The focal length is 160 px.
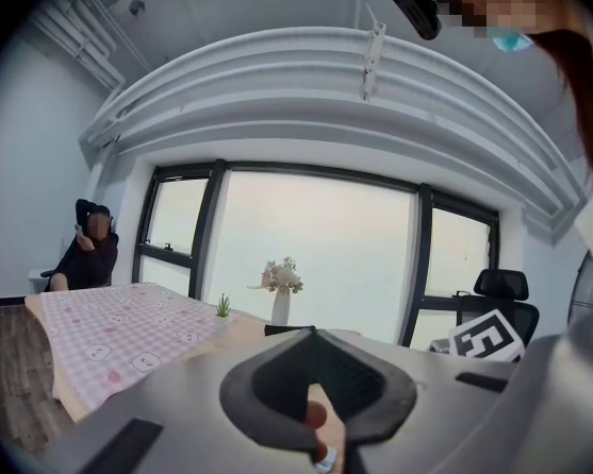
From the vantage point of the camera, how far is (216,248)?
4.280 feet

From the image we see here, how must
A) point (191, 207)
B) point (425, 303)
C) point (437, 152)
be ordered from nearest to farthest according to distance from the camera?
1. point (437, 152)
2. point (425, 303)
3. point (191, 207)

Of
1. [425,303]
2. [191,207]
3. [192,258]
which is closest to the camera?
[425,303]

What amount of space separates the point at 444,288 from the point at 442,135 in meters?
1.158

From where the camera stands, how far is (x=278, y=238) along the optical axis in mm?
1212

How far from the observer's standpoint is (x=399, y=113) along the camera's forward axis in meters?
0.749

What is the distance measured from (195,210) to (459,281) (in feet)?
7.883

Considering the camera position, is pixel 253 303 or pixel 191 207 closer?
pixel 253 303

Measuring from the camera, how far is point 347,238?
1126 millimetres

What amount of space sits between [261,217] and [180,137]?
3.389ft

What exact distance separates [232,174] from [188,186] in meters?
0.492

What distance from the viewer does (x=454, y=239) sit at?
968 millimetres

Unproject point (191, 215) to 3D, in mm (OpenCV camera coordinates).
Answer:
(-987, -215, 1394)

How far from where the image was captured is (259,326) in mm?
675

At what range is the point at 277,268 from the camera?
2.198 ft

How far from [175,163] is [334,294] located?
1982 mm

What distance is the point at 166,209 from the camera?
1479mm

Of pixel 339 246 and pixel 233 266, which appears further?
pixel 233 266

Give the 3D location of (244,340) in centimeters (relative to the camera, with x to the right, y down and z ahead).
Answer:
(-20.8, 39.1, 53.5)

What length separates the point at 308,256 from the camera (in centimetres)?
115.4

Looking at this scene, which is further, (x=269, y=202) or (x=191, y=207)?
(x=191, y=207)

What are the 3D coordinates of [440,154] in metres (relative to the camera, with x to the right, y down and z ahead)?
(0.953, -0.592, 0.794)

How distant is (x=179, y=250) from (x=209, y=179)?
72.5 centimetres
